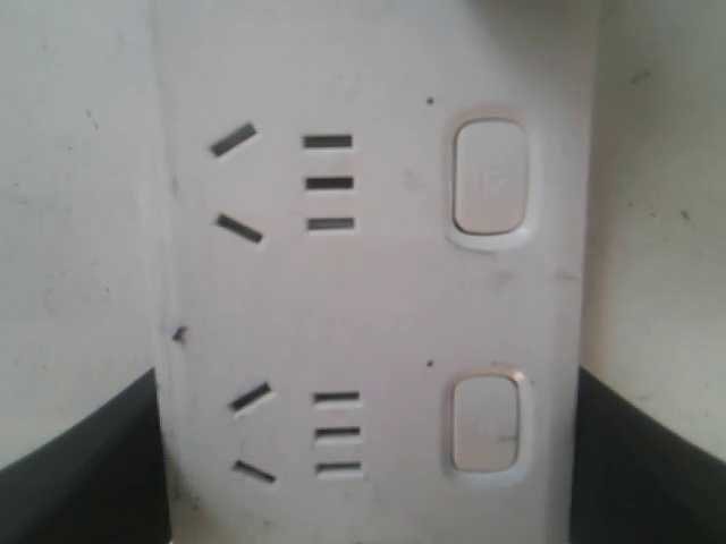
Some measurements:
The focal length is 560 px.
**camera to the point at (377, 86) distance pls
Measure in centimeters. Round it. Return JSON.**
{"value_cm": 8}

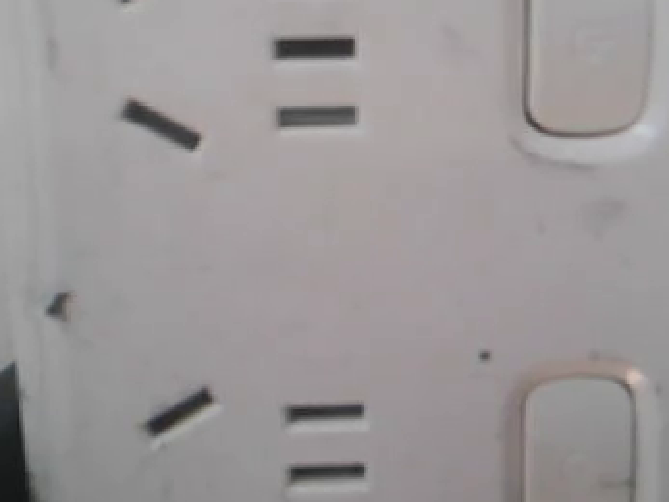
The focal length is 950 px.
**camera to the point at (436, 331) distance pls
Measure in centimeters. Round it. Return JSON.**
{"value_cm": 8}

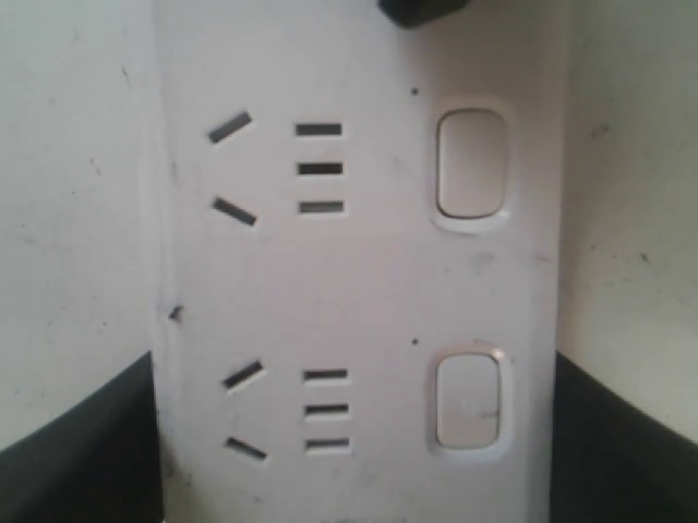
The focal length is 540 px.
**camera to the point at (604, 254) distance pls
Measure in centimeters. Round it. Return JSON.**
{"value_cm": 11}

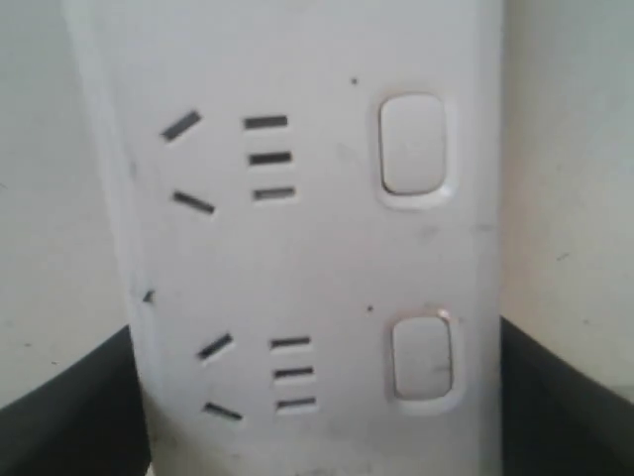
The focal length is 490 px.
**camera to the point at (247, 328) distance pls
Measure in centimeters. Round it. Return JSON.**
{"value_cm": 8}

